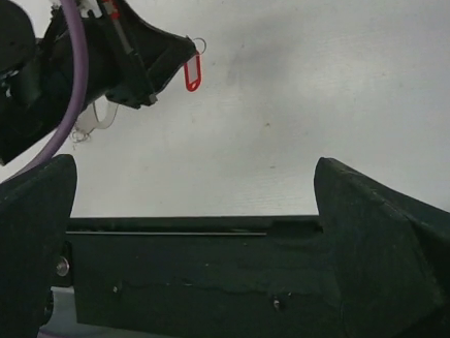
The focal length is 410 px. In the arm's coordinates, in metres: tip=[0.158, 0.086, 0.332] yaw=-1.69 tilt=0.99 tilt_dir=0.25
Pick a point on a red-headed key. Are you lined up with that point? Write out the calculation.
Red-headed key: pixel (192, 75)
Spot straight below the gripper: (345, 134)
Error right in the picture ≈ -0.188 m
Error up in the picture ≈ 0.073 m
Picture right, in the arm's axes = (cos(yaw), sin(yaw)) = (cos(-1.69), sin(-1.69)) = (-0.119, -0.993)
Picture up, in the arm's axes = (-sin(yaw), cos(yaw)) = (0.993, -0.119)
Move = error right × picture right + error up × picture up = -0.188 × (-0.119, -0.993) + 0.073 × (0.993, -0.119) = (0.095, 0.178) m
New position = tip + move = (0.158, 0.086) + (0.095, 0.178) = (0.253, 0.264) m
Length of the move = √(0.095² + 0.178²) = 0.202 m
Lined up (within 0.02 m)? 0.202 ≥ 0.02, so no
